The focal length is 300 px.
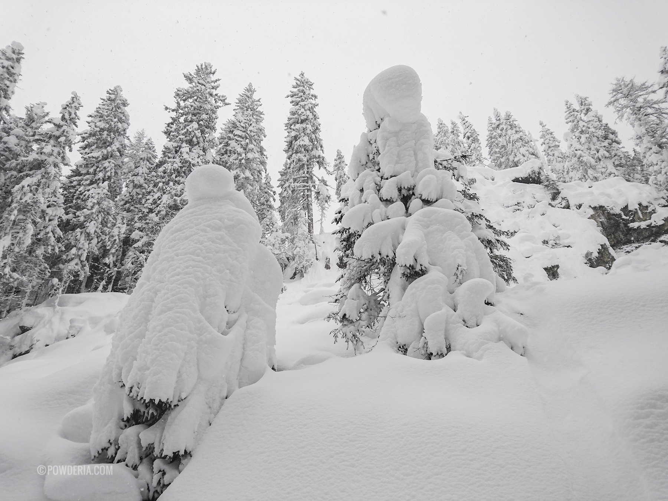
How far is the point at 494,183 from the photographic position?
2453cm

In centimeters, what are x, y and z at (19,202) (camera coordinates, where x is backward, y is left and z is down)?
(-1561, 1662, -256)

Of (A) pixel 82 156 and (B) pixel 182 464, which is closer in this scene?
(B) pixel 182 464

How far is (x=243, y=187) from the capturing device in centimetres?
2019

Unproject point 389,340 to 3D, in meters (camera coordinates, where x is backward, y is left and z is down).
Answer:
(-4.82, -0.91, 1.47)

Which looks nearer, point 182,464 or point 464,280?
point 182,464

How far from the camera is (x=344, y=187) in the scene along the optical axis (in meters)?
6.91

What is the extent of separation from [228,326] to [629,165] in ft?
147

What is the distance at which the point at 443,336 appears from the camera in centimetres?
427

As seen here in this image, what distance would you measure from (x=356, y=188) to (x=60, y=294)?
2057 centimetres

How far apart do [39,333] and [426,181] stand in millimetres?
18720

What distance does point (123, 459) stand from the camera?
9.08 feet

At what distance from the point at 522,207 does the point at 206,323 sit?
23331 millimetres

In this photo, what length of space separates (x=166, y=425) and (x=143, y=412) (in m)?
0.31

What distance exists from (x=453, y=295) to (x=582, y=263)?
633 inches

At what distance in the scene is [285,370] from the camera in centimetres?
423

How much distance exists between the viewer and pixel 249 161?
67.5 ft

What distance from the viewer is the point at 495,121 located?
39.1 m

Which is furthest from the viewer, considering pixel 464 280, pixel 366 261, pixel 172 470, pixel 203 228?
pixel 366 261

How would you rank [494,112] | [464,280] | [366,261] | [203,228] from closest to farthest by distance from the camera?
[203,228] → [464,280] → [366,261] → [494,112]

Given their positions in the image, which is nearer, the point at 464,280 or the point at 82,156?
the point at 464,280

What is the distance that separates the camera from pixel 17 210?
15500 mm

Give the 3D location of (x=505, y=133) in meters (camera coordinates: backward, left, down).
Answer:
(-36.22, -21.01, -14.38)
